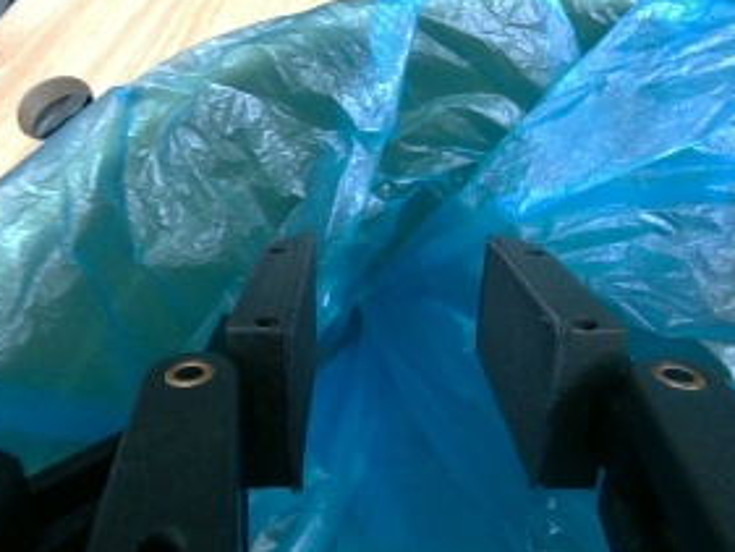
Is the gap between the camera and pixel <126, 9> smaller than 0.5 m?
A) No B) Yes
B
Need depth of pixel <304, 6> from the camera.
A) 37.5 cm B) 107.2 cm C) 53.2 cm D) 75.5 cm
A
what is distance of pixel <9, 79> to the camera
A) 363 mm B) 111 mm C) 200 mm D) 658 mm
A
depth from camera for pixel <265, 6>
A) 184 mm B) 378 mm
B
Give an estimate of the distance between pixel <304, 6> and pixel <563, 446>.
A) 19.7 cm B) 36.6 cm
B
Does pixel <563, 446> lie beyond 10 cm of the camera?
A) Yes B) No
B
